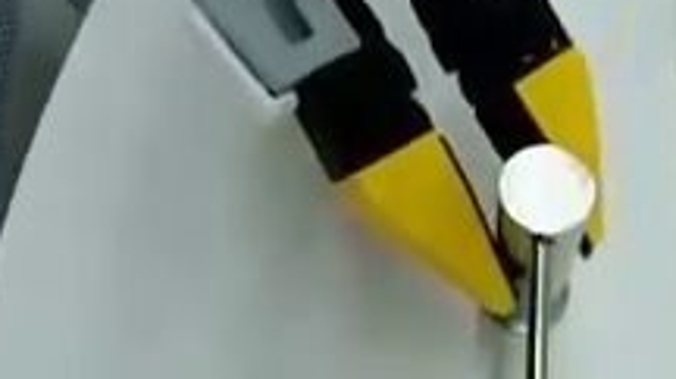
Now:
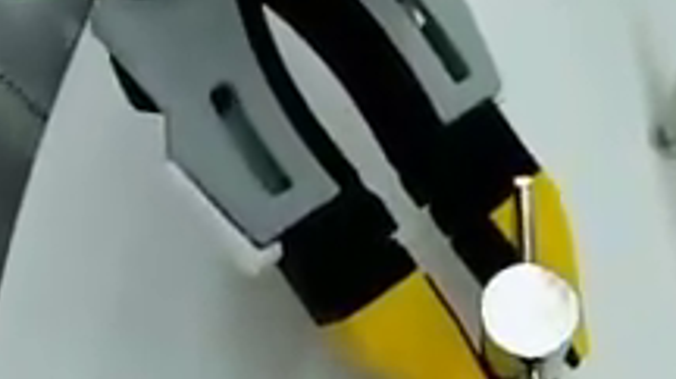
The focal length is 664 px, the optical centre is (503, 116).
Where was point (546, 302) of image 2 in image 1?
[564, 184]
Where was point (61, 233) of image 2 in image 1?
[89, 115]
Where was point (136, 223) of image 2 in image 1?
[164, 109]
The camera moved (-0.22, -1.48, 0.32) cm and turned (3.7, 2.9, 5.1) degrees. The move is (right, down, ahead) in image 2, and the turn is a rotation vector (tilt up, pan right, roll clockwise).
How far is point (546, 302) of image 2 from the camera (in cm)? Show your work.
Same point in image 1: (564, 184)
Lens distortion: small
Without the rotation = (564, 184) rotated by (-3.7, -2.9, -5.1) degrees = (538, 223)
Parallax in y = 223 − 302 = -79 px
Pixels from centre = 223 − 116 = 107 px
Depth = (focal length × move down − pixels from centre × move ahead) ÷ parallax = (664 × (-1.48) − 107 × 0.32) ÷ (-79) = (-982.72 − 34.24) ÷ (-79) = -1016.96 ÷ (-79) = 12.9 cm
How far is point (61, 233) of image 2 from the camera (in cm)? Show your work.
Same point in image 1: (89, 115)
Lens distortion: too large to triangulate
Depth ≈ 19.0 cm
